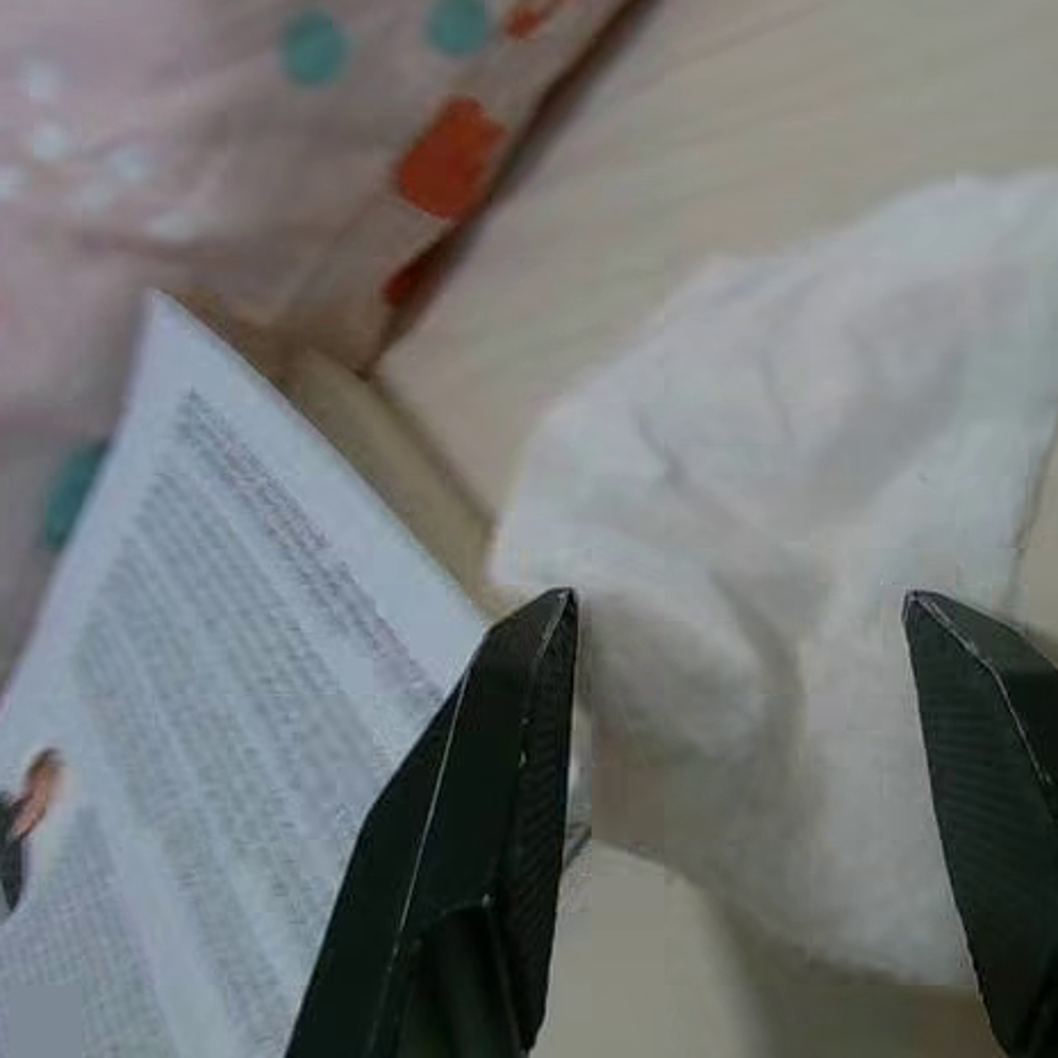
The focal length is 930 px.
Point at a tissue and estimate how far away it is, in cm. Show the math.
Pixel: (824, 583)
Opposite edges: (708, 892), (837, 228)
Span in the image = sqrt((837 - 708)^2 + (892 - 228)^2) = 676 px
Actual span: about 9.2 cm
Distance = focal length * actual span / span in the image = 930 * 9.2 / 676 = 12.7 cm
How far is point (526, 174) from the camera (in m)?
0.219
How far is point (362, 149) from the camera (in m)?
0.200
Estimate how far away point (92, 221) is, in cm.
19.0
